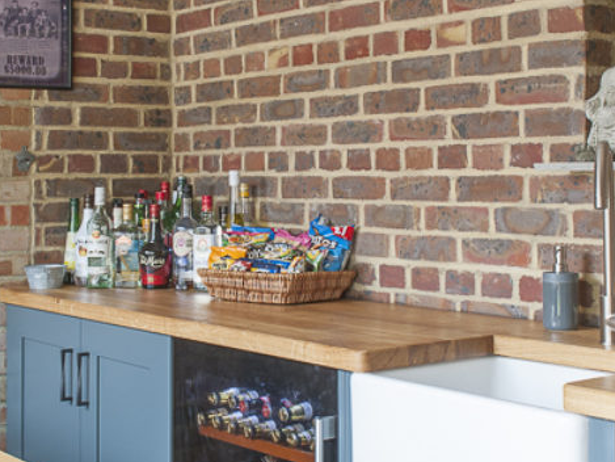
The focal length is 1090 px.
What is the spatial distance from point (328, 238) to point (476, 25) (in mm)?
713

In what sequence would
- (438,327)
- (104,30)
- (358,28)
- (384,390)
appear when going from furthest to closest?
(104,30) → (358,28) → (438,327) → (384,390)

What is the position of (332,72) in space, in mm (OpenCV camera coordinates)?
(72, -457, 3189)

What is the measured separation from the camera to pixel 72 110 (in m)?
3.64

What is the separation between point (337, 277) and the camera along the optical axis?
120 inches

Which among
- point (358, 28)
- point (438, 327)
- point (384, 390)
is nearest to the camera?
point (384, 390)

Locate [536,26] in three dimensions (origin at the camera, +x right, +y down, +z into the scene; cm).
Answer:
(54, -48, 262)

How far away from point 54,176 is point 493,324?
1.70 metres

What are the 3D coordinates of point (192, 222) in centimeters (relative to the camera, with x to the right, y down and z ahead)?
(-37, -3, 348)

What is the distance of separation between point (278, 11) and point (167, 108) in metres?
0.66

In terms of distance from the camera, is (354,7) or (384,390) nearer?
(384,390)

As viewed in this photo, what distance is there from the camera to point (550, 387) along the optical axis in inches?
90.0

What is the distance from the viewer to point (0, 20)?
351 cm

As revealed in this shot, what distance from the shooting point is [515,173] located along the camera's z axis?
2.68 meters

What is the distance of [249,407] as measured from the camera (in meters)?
2.48

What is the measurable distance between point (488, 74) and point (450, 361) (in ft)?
2.65

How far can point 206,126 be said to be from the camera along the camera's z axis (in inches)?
145

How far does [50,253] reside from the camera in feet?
11.8

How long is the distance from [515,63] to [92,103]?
159cm

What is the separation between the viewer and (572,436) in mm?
1706

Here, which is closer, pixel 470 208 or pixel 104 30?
pixel 470 208

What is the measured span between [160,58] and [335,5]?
88 cm
